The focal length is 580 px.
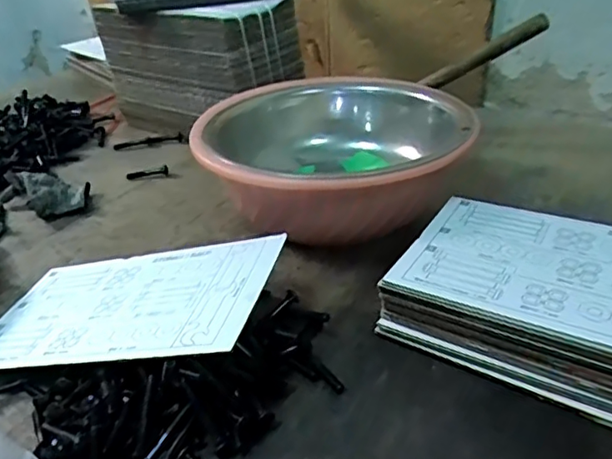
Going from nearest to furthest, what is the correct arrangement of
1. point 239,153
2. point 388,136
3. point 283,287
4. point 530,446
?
point 530,446 → point 283,287 → point 239,153 → point 388,136

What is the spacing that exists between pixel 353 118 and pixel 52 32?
4.930 ft

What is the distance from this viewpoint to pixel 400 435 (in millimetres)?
505

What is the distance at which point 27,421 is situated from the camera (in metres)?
0.547

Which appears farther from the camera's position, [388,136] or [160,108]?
[160,108]

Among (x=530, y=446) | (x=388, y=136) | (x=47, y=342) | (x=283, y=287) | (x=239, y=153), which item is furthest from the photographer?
(x=388, y=136)

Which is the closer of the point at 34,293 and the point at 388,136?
the point at 34,293

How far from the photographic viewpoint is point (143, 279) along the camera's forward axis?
0.658 meters

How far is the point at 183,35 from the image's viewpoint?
39.42 inches

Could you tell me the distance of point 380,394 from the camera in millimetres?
548

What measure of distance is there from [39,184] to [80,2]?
1.141 m

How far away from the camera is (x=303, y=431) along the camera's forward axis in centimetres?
51.3

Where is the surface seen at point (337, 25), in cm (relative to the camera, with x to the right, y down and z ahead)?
(6.6, -43.1, 123.5)

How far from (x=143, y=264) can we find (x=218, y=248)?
0.100 m

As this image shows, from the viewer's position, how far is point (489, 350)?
535 millimetres

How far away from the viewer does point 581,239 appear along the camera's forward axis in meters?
0.603

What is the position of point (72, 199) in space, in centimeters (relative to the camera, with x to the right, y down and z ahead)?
(-35.7, -4.6, 89.1)

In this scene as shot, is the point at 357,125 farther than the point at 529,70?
No

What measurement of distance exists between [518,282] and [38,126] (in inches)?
36.04

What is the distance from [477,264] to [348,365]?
162 mm

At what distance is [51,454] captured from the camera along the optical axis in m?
0.465

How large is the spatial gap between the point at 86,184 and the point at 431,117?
1.797ft

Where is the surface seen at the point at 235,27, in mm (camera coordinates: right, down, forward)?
(-114, -328, 949)
